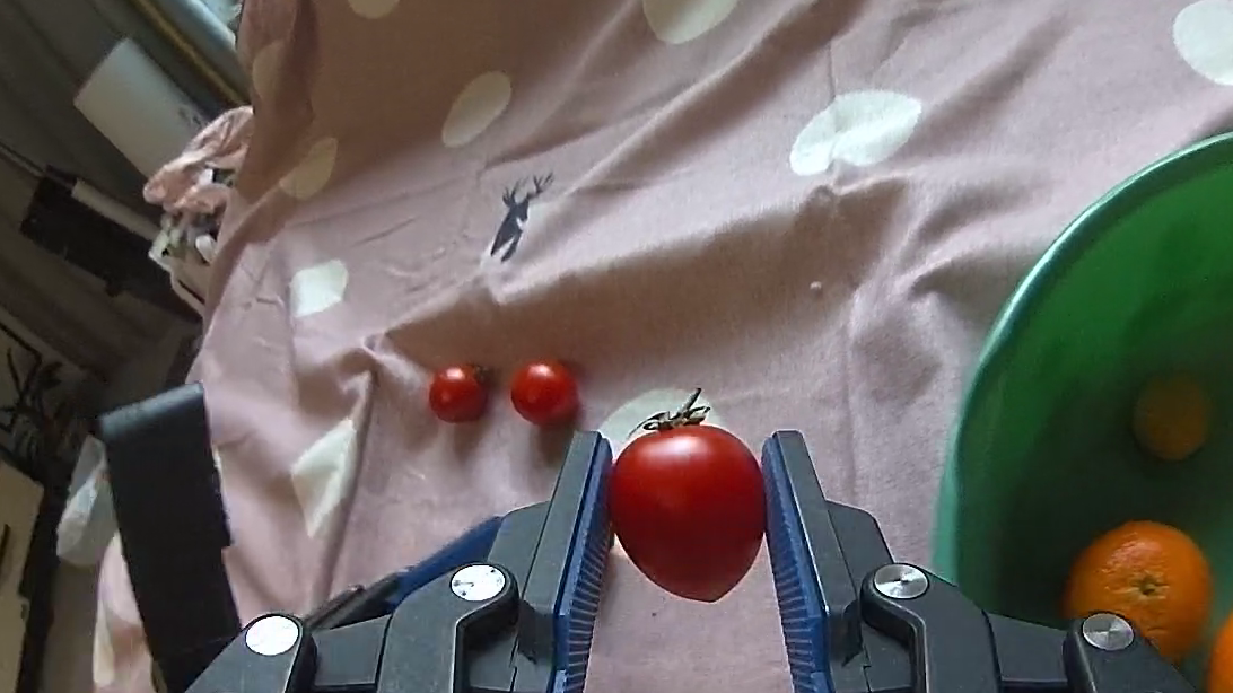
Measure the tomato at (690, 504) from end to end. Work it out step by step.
True span ≈ 2.8 cm
Endpoints: (635, 563), (747, 446)
Apparent span = √((747 − 635)² + (563 − 446)²) = 162 px
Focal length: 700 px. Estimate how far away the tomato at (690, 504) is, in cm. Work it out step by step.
Distance = focal length × true span / apparent span = 700 × 2.8 / 162 = 12.1 cm
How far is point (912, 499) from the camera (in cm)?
18.5
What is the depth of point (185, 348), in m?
1.41
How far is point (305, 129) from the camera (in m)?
0.58
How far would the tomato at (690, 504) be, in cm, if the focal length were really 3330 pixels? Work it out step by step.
Distance = focal length × true span / apparent span = 3330 × 2.8 / 162 = 57.6 cm
